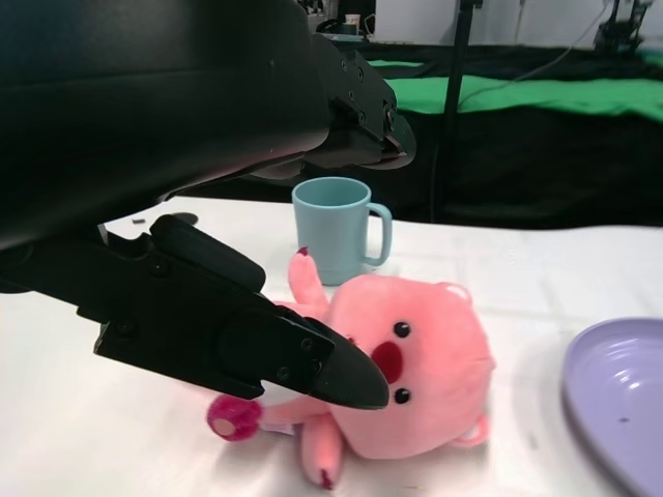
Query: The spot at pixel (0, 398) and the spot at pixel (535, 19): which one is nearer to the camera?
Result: The spot at pixel (0, 398)
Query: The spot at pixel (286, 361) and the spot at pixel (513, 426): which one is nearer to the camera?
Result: The spot at pixel (286, 361)
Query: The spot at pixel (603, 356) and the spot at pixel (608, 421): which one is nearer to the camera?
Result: The spot at pixel (608, 421)
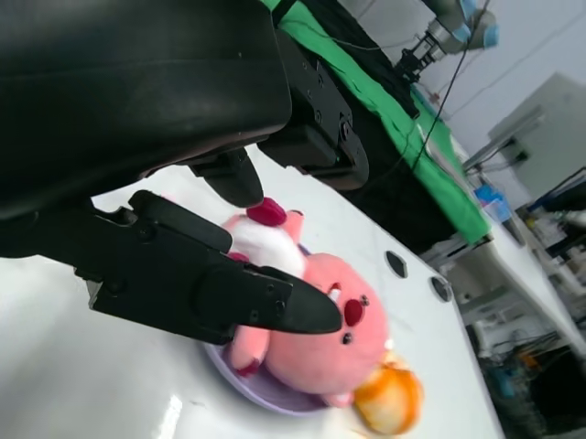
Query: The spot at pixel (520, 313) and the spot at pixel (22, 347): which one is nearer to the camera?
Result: The spot at pixel (22, 347)
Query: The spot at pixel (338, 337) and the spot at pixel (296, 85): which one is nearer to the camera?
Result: The spot at pixel (296, 85)
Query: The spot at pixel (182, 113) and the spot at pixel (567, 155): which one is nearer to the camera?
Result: The spot at pixel (182, 113)
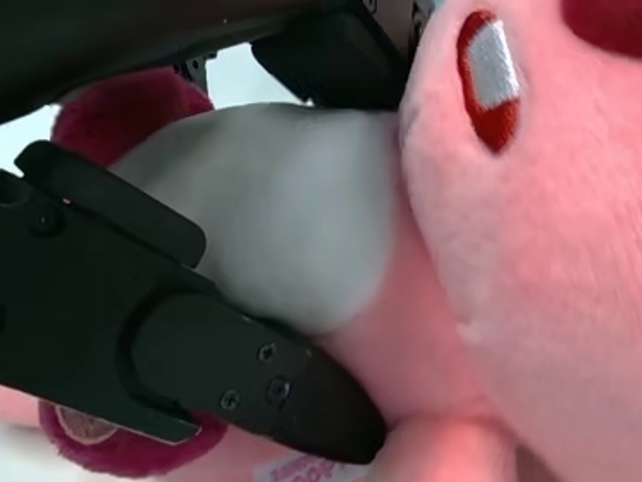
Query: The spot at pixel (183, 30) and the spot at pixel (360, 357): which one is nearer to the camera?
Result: The spot at pixel (183, 30)
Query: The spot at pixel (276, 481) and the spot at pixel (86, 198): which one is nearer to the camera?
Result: The spot at pixel (86, 198)
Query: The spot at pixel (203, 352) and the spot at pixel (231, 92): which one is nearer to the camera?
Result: The spot at pixel (203, 352)
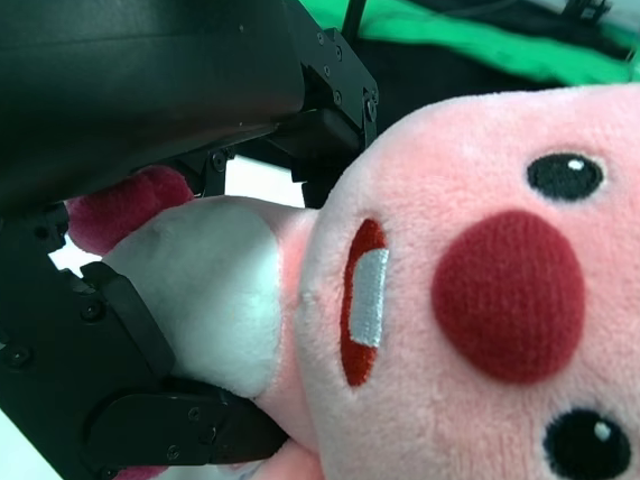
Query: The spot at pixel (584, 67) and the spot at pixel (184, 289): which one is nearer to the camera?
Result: The spot at pixel (184, 289)
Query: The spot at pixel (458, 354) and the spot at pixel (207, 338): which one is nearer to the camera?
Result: The spot at pixel (458, 354)
